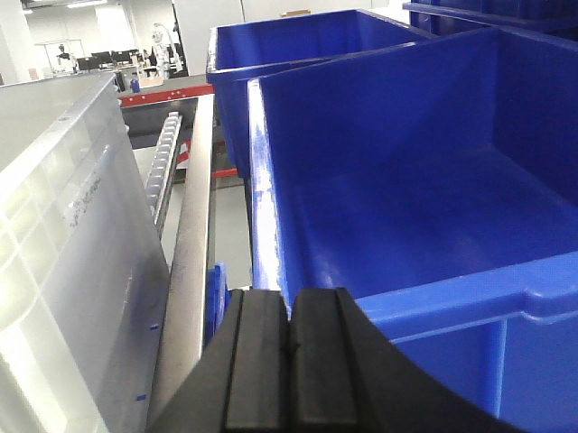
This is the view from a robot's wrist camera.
How far off is the blue bin at (x=406, y=179) from whoever took this picture?
61.4 centimeters.
From the camera, how far is the point at (x=482, y=323)?
20.1 centimeters.
So how far away from us is the point at (x=375, y=390) in this picture?
7.3 centimeters.
Does the camera see the point at (x=476, y=227) from a shorter distance than the point at (x=166, y=414)? (yes/no)
No.
how far away is the point at (x=217, y=65) from the camera in this shot
68.5 centimeters.
What's the depth to the point at (x=343, y=92)?
60.4 centimeters.
Could you estimate how far the point at (x=154, y=325) is from the camera?
42.4 centimeters.
Q: distance between the point at (x=375, y=390) and the blue bin at (x=406, y=179)?
56.4 centimeters.
